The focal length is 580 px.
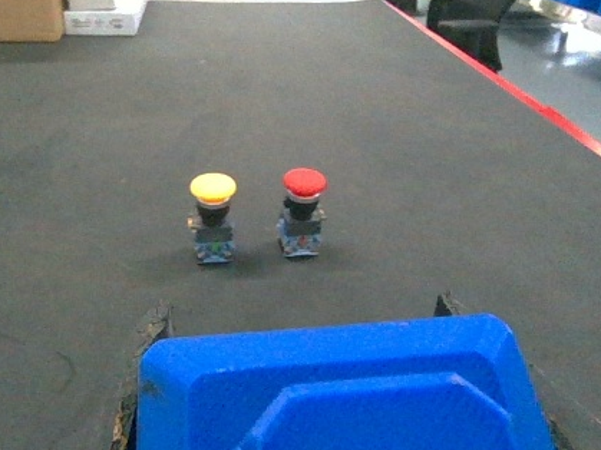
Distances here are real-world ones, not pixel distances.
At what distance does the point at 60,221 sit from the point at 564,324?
0.47 meters

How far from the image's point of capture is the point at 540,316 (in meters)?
0.51

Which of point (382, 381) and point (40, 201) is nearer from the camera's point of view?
point (382, 381)

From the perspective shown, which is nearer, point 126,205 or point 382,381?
point 382,381

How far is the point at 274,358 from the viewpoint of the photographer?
6.7 centimetres

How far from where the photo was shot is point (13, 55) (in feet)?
3.15

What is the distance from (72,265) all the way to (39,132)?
0.30 meters

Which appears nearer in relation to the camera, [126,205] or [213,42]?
[126,205]

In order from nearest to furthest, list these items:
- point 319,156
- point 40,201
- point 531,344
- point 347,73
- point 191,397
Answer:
1. point 191,397
2. point 531,344
3. point 40,201
4. point 319,156
5. point 347,73

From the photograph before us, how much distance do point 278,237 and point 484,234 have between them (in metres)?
0.21

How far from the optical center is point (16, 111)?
2.557 feet

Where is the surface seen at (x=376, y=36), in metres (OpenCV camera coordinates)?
(0.155, -0.391, 1.200)

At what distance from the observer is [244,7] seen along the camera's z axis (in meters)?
1.34

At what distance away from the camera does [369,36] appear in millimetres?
1197

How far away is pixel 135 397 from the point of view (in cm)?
7.1

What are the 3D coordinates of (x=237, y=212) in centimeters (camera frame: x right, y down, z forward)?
(-6.6, -1.3, 59.9)

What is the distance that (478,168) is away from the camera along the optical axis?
0.74m

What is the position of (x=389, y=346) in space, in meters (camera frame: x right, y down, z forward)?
(0.010, 0.014, 0.070)

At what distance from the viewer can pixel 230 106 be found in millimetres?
845

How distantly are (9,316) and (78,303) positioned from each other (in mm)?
54

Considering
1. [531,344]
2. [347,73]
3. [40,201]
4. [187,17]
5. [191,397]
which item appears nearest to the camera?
[191,397]

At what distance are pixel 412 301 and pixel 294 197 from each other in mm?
134

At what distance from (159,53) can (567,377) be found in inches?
33.29
